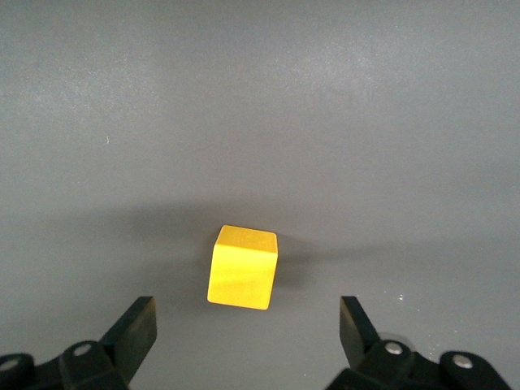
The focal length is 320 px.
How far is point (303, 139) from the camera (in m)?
0.27
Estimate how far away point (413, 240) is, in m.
0.29
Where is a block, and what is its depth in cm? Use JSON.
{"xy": [242, 279], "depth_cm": 24.3}
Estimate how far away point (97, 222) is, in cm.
28.8
